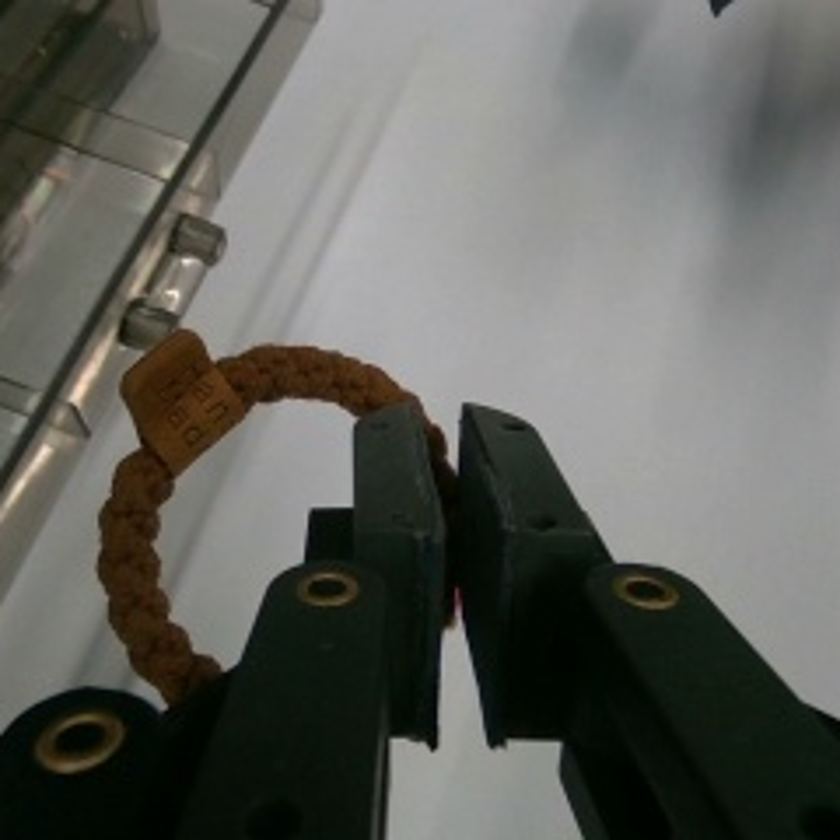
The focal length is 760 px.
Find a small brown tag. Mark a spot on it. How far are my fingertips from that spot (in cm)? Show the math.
Where the fingertips would meet: pixel (436, 470), depth ≈ 11.4 cm
Small brown tag: pixel (183, 400), depth ≈ 9.0 cm
Forward = object depth − fingertip depth = 9.0 − 11.4 = -2.4 cm
Right of the fingertips ≈ -3.2 cm
Down from the fingertips ≈ -1.0 cm
Straight-line distance = √(forward² + right² + down²) = √((-2.4)² + (-3.2)² + (-1.0)²) = 4.1 cm
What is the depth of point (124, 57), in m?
0.243
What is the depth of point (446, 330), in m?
0.227
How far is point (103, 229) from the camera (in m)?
0.230
